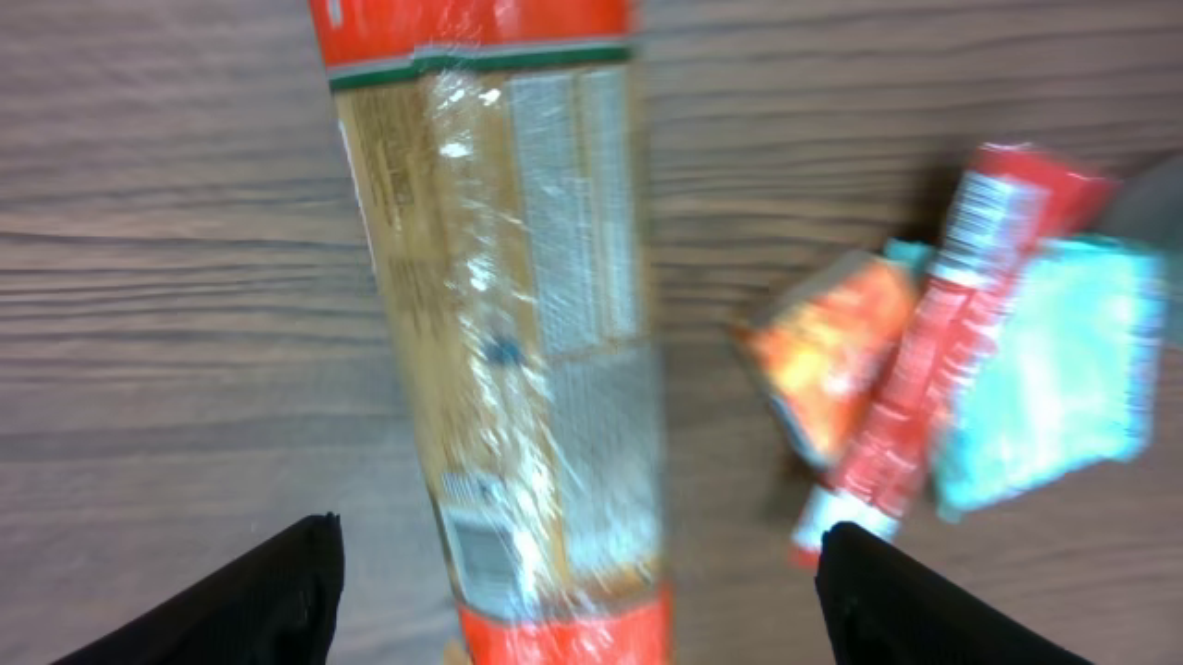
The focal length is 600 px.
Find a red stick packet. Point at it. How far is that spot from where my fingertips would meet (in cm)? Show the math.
Where the fingertips would meet: pixel (584, 550), depth ≈ 9.5 cm
Red stick packet: pixel (1028, 196), depth ≈ 17.7 cm
Forward = object depth − fingertip depth = 17.7 − 9.5 = 8.2 cm
Right of the fingertips ≈ 13.2 cm
Down from the fingertips ≈ -7.5 cm
Distance = √(forward² + right² + down²) = √(8.2² + 13.2² + (-7.5)²) = 17.3 cm
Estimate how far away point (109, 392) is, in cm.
19.6
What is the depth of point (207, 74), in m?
0.17
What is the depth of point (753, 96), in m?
0.19
